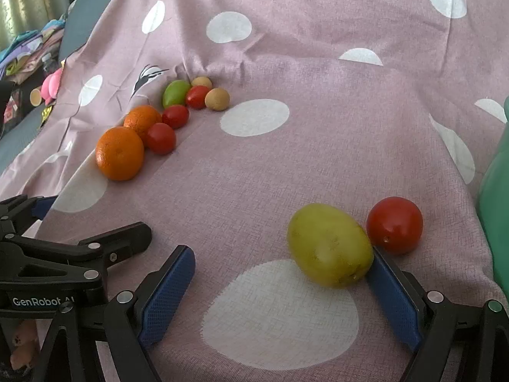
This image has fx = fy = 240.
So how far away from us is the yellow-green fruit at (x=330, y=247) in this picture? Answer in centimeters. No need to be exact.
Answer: 10 centimeters
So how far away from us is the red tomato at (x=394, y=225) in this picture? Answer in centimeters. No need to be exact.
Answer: 10 centimeters
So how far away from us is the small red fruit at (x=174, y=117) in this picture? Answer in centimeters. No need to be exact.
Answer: 22 centimeters
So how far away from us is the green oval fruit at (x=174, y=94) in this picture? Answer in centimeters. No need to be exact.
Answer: 24 centimeters
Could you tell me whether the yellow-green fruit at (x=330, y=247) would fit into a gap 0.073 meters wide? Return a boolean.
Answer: true
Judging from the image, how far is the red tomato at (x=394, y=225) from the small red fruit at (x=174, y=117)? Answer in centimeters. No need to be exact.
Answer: 22 centimeters
